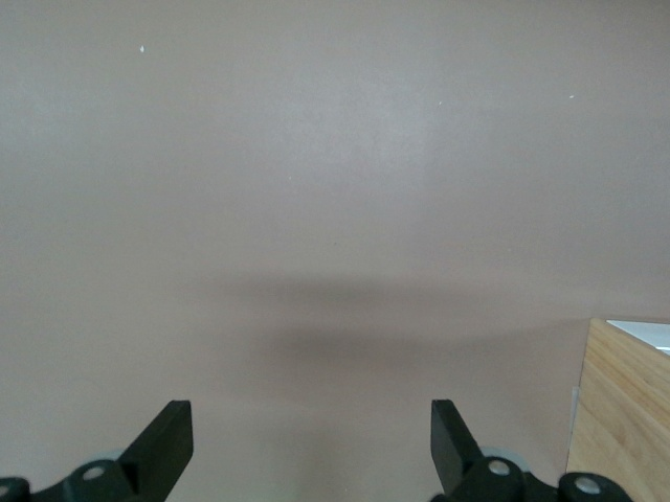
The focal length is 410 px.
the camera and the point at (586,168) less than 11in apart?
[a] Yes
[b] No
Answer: b
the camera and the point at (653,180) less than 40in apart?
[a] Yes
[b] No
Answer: a
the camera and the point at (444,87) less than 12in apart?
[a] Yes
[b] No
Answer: b
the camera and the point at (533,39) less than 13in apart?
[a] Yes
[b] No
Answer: b
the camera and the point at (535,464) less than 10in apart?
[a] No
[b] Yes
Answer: a
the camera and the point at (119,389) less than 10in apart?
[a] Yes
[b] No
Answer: b
